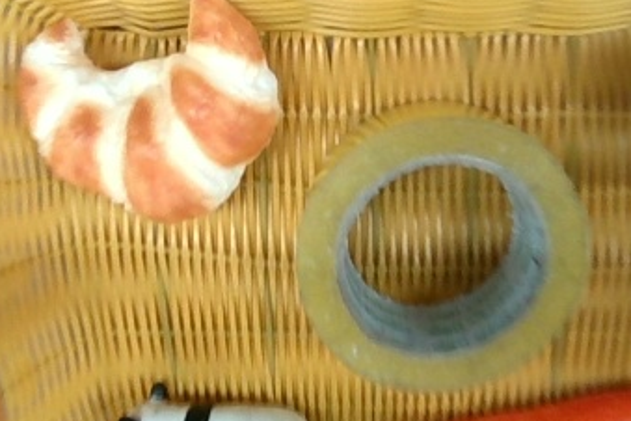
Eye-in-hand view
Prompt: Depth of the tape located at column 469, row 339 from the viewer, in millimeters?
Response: approx. 294 millimeters

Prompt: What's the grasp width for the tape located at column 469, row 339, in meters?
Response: approx. 0.11 meters

